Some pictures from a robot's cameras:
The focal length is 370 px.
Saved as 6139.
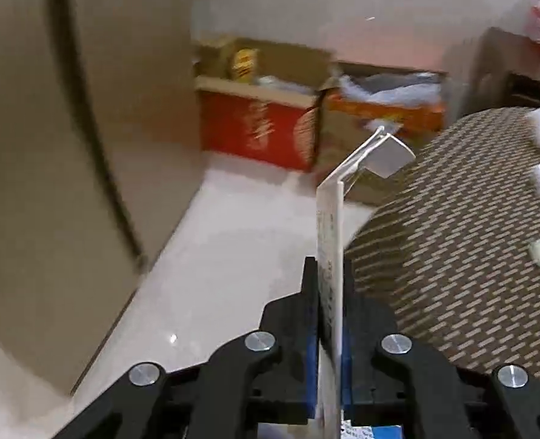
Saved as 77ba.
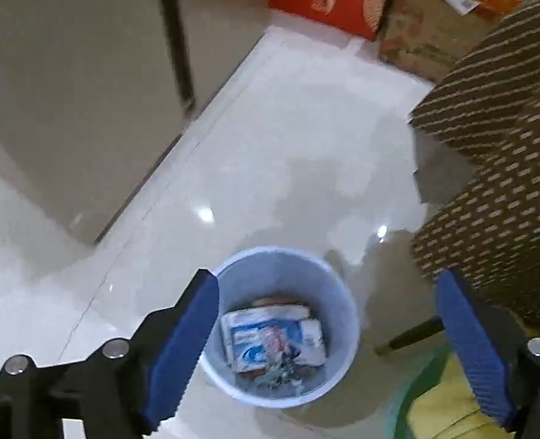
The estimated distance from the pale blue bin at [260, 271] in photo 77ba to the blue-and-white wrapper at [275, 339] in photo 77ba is 15.1 cm.
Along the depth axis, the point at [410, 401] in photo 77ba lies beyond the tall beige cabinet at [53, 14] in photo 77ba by 12.7 cm.
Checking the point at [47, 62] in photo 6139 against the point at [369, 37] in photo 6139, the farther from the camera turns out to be the point at [369, 37] in photo 6139.
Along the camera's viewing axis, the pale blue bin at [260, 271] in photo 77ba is 63.1 cm out.
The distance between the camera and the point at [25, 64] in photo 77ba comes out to 44.2 cm.
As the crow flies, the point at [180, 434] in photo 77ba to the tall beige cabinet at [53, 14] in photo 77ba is 79.0 cm.
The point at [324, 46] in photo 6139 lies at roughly 123.3 cm from the camera.
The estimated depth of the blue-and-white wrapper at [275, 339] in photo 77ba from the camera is 68.4 cm.
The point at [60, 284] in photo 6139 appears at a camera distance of 72.9 cm.
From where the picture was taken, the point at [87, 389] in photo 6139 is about 83.1 cm away.
